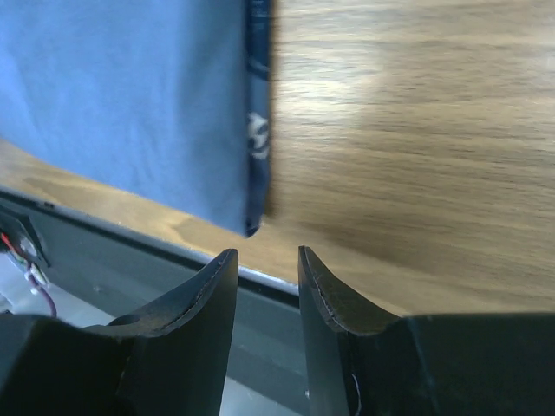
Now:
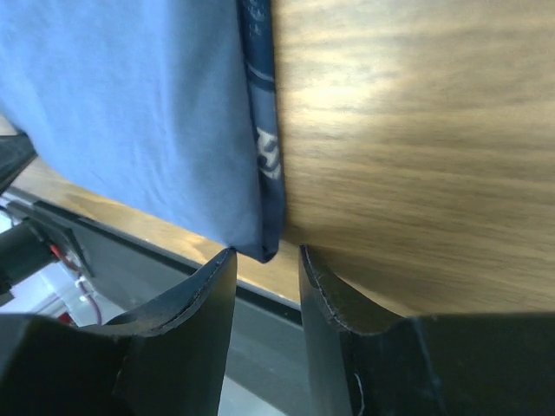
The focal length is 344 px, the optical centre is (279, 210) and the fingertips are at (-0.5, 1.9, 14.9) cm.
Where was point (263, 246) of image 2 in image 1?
[247, 222]
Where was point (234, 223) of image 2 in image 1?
[223, 198]
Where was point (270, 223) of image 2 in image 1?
[254, 200]
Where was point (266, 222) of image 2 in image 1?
[251, 200]
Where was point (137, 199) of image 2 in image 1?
[123, 178]
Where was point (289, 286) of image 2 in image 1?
[266, 261]
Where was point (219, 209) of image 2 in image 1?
[211, 184]
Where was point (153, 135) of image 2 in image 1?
[152, 115]
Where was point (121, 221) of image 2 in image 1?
[91, 205]
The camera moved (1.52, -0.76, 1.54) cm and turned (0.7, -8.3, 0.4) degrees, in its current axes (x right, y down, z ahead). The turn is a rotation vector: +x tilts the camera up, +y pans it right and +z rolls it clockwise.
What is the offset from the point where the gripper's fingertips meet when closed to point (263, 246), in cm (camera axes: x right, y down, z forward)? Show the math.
Match in image 1: (247, 222)
Lens distortion: small
With the camera's turn undone = (247, 222) rotated by (-0.7, 8.3, -0.4) degrees = (297, 226)
Parallax in x = 297 - 263 = 34 px
Pixels from centre = 297 - 279 = 18 px
Depth = (focal length * move right - pixels from centre * move ahead) / parallax = (344 * 1.52 - 18 * 1.54) / 34 = (522.88 - 27.72) / 34 = 495.16 / 34 = 14.6 cm
Right of the camera = (x - centre x) * depth / focal length = (263 - 279) * 14.6 / 344 = -0.7 cm
Down from the camera = (y - centre y) * depth / focal length = (246 - 210) * 14.6 / 344 = 1.5 cm
From the fingertips = (right, down, depth) - fingertips = (-0.7, 1.5, 14.6) - (-0.5, 1.9, 14.9) = (-0.2, -0.4, -0.3) cm
Would closing now pinch that exact spot? yes
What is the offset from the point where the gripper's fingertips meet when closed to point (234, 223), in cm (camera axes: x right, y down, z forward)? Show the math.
Match in image 1: (223, 198)
Lens distortion: small
With the camera's turn undone = (223, 198) rotated by (-0.7, 8.3, -0.4) degrees = (273, 203)
Parallax in x = 273 - 234 = 39 px
Pixels from centre = 273 - 279 = -6 px
Depth = (focal length * move right - pixels from centre * move ahead) / parallax = (344 * 1.52 - (-6) * 1.54) / 39 = (522.88 - (-9.24)) / 39 = 532.12 / 39 = 13.6 cm
Right of the camera = (x - centre x) * depth / focal length = (234 - 279) * 13.6 / 344 = -1.8 cm
Down from the camera = (y - centre y) * depth / focal length = (223 - 210) * 13.6 / 344 = 0.5 cm
From the fingertips = (right, down, depth) - fingertips = (-1.8, 0.5, 13.6) - (-0.5, 1.9, 14.9) = (-1.3, -1.4, -1.3) cm
Would closing now pinch that exact spot? no
